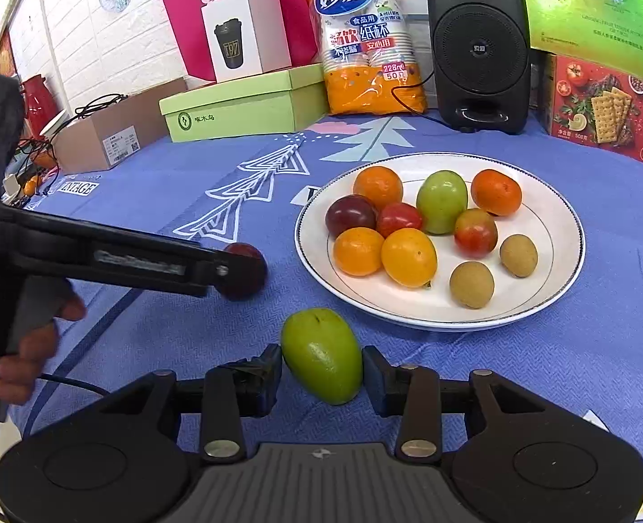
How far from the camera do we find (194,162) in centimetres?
43.1

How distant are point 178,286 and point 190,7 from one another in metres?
0.613

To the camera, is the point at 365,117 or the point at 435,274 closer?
the point at 435,274

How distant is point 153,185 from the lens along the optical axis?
1.310 feet

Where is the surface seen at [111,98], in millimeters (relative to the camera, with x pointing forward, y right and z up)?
(776, -631, 494)

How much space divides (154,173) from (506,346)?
477 mm

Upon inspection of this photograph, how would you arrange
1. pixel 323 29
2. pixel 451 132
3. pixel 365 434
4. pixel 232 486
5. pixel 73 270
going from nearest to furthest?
pixel 232 486 → pixel 73 270 → pixel 365 434 → pixel 451 132 → pixel 323 29

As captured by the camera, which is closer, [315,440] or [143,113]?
[315,440]

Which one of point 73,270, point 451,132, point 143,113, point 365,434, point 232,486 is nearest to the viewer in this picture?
point 232,486

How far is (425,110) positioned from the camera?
0.433 meters

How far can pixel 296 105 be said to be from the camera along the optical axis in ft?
1.392

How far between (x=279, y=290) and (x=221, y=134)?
38.1cm

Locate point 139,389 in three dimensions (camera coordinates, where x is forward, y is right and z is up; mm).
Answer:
(75, -48, -33)

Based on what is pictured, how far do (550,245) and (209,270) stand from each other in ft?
0.694

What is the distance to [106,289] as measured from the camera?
0.244 metres

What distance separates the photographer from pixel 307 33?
0.467 m

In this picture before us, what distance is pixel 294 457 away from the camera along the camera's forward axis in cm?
5.4

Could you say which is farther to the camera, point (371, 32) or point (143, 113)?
point (143, 113)

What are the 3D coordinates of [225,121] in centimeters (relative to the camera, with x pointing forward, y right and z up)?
(47.6, -15.0, 21.8)

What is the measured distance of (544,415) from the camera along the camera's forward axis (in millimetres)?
58

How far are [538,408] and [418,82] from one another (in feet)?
1.494

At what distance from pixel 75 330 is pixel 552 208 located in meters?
0.380

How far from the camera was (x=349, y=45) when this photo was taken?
15.61 inches
